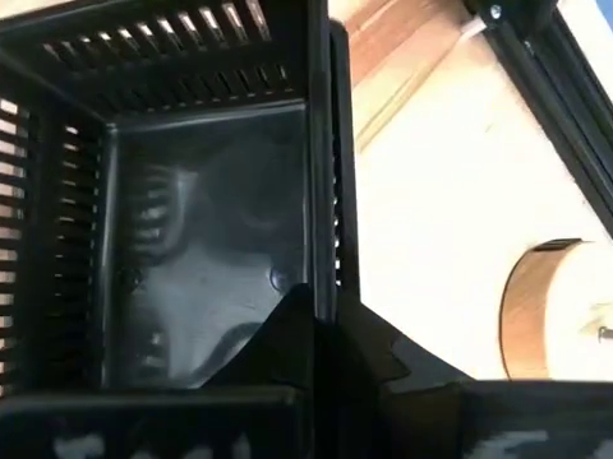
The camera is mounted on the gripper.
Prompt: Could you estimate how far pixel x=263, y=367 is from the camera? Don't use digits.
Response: sixty-two millimetres

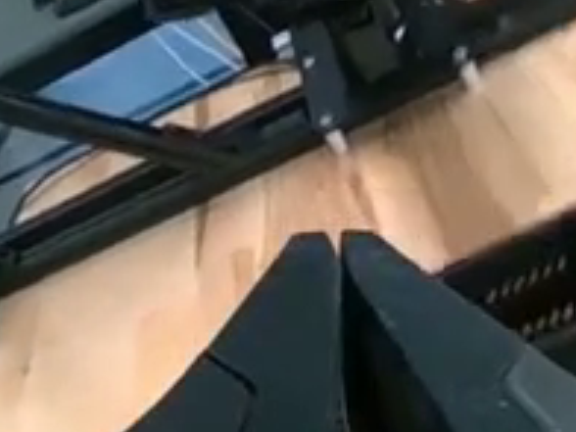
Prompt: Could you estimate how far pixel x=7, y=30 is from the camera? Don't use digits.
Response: one thousand two hundred four millimetres

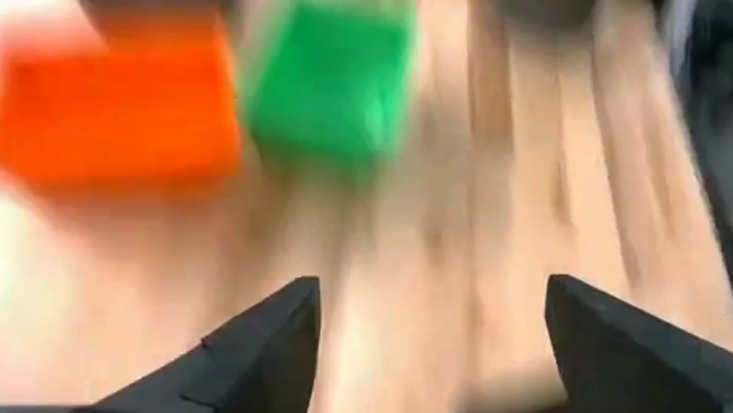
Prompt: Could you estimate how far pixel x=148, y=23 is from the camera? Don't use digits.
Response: four hundred ninety-three millimetres

